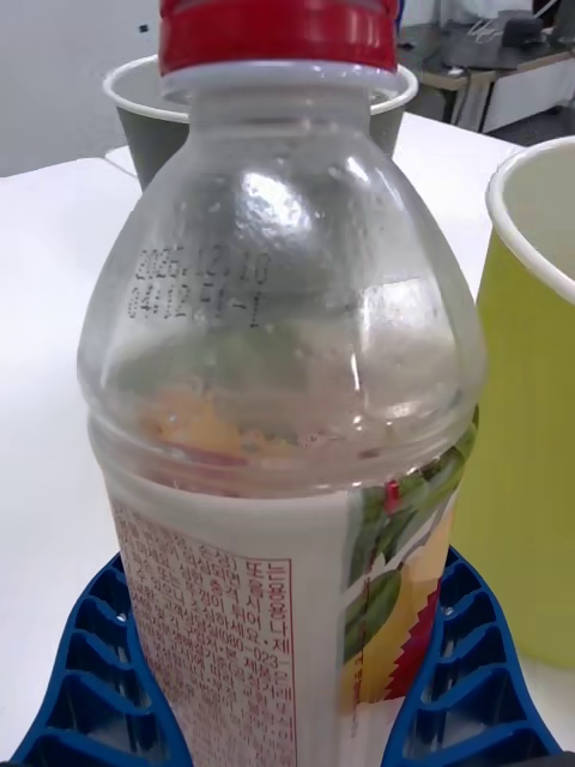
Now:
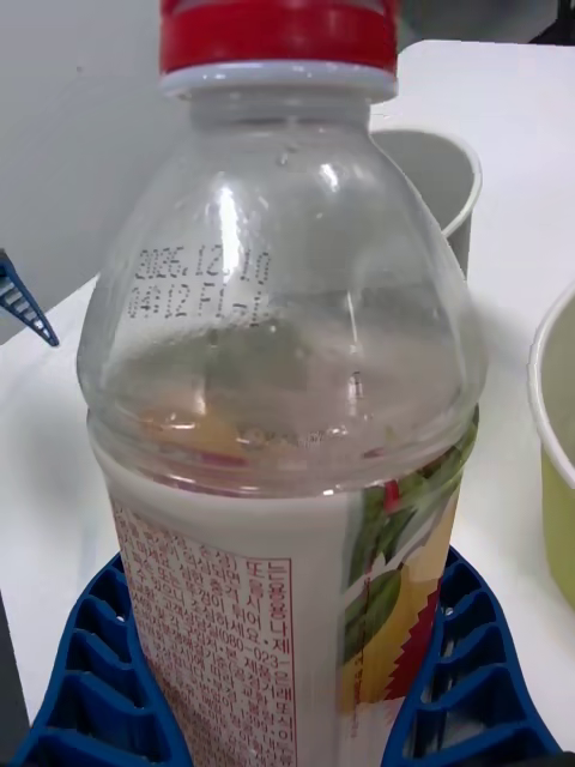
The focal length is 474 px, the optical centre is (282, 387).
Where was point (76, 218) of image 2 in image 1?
out of view
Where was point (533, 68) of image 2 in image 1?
[426, 130]
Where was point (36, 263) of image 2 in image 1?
out of view
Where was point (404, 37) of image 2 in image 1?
hidden
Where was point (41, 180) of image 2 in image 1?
out of view
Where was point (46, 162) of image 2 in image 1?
out of view
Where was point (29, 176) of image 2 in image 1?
out of view
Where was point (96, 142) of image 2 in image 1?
out of view
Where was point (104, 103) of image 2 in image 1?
out of view
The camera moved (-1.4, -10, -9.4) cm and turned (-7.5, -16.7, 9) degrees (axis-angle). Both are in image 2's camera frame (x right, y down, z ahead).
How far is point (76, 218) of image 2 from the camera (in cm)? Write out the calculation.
In image 1: out of view, so can't triangulate
Estimated depth ≈ 130.7 cm
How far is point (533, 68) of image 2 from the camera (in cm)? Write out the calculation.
In image 1: (426, 130)
Lens distortion: small
Corrected for the turn = (426, 130) rotated by (7.5, 16.7, -9) degrees = (559, -40)
Parallax in y = -40 - 68 = -108 px
Pixels from centre = -40 - 387 = -427 px
Depth = (focal length · move down - pixels from centre · move ahead) / parallax = (474 · (-10) - (-427) · (-9.4)) / (-108) = (-4740 - 4013.8) / (-108) = -8753.8 / (-108) = 81.1 cm
